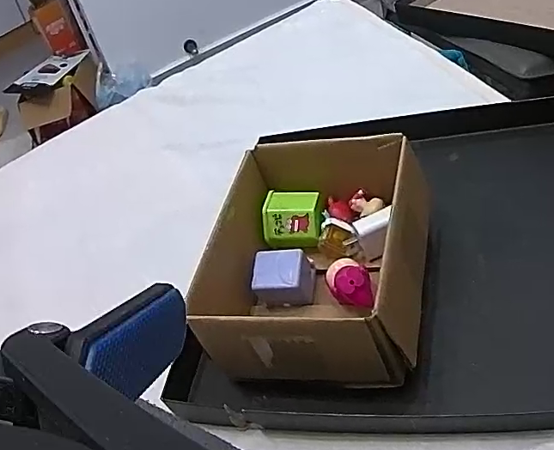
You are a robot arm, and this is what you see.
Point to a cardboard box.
column 302, row 342

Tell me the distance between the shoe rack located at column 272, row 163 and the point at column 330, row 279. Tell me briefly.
There isn't a shoe rack in this view.

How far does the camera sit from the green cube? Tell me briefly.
Its depth is about 58.7 centimeters.

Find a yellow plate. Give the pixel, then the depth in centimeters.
I don't see any yellow plate in this image.

